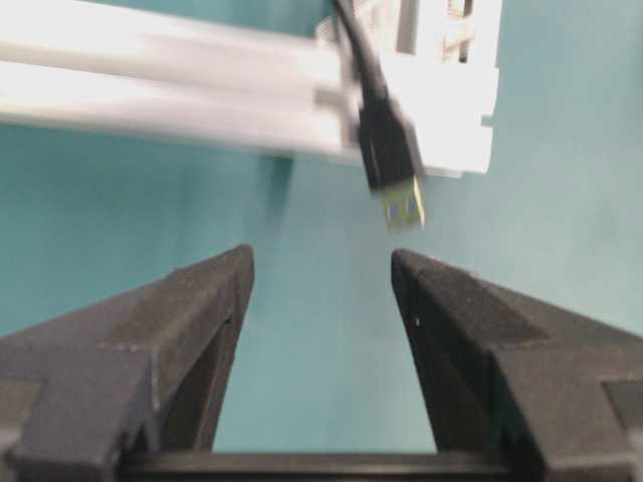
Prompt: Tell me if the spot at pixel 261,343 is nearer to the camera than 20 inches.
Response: yes

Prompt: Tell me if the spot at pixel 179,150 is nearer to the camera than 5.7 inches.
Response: no

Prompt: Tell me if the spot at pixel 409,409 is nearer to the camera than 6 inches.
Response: no

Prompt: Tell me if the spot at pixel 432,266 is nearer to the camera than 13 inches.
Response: yes

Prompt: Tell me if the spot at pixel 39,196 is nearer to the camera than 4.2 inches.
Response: no

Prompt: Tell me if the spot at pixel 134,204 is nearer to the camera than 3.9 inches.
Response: no

